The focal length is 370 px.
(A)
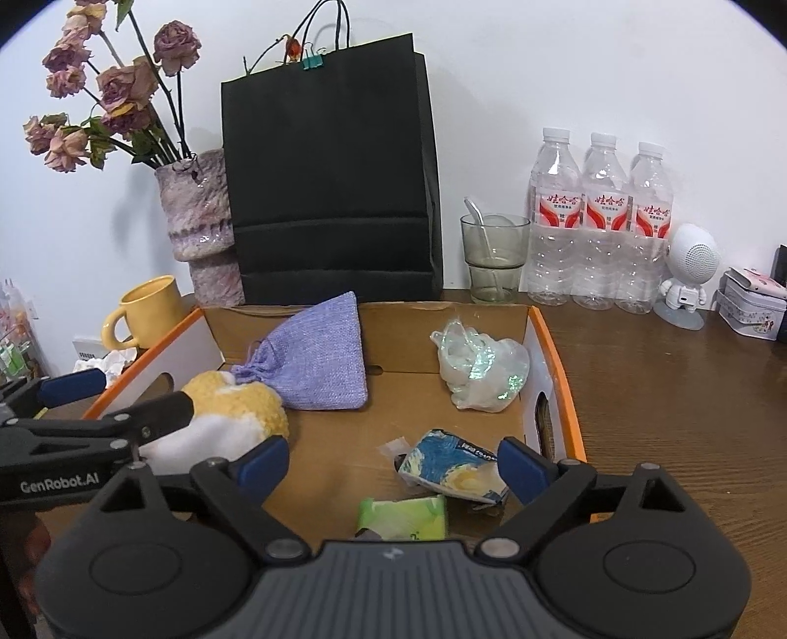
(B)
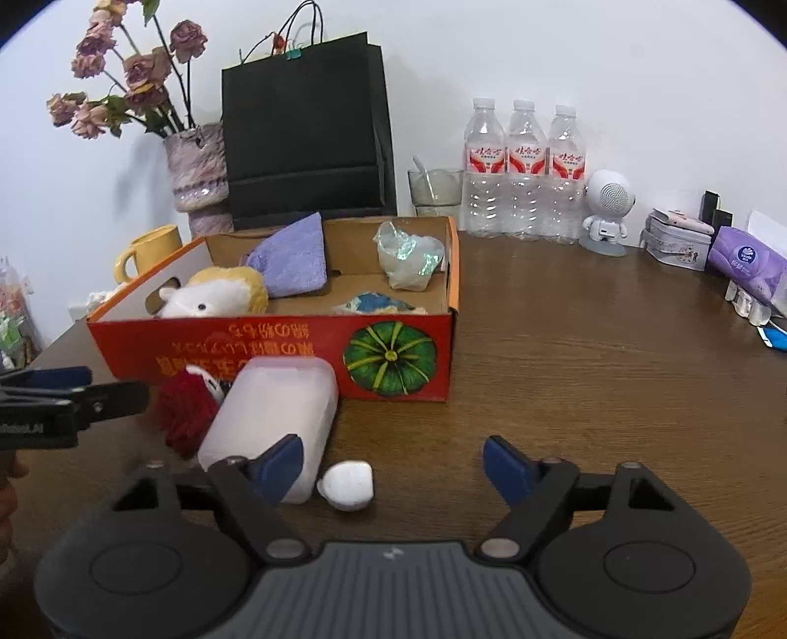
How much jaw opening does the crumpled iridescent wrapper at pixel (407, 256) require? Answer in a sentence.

The crumpled iridescent wrapper at pixel (407, 256) is approximately 6.6 cm in width.

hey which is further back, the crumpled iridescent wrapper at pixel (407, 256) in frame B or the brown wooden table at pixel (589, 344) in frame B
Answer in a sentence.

Between the crumpled iridescent wrapper at pixel (407, 256) in frame B and the brown wooden table at pixel (589, 344) in frame B, the one lying at greater depth is the crumpled iridescent wrapper.

